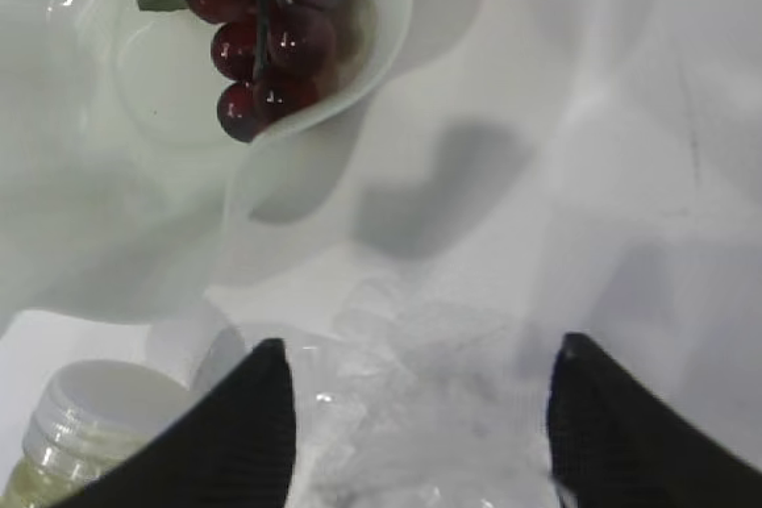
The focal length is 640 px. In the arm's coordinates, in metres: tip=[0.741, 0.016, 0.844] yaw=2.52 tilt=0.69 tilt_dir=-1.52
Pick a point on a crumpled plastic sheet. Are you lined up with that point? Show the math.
Crumpled plastic sheet: at (421, 456)
Spot straight below the gripper: (504, 333)
Offset right in the image ≈ -0.024 m
Offset up in the image ≈ -0.033 m
Image right, in the arm's axes = (cos(yaw), sin(yaw)) = (cos(2.52), sin(2.52)) = (-0.813, 0.582)
Image up, in the arm's axes = (-sin(yaw), cos(yaw)) = (-0.582, -0.813)
Move = offset right * image right + offset up * image up = -0.024 * (-0.813, 0.582) + (-0.033) * (-0.582, -0.813) = (0.039, 0.013) m
Target = tip + move = (0.741, 0.016) + (0.039, 0.013) = (0.780, 0.029) m
Length of the move = sqrt(0.039^2 + 0.013^2) = 0.041 m
Lined up (within 0.02 m)? 0.041 >= 0.02, so no
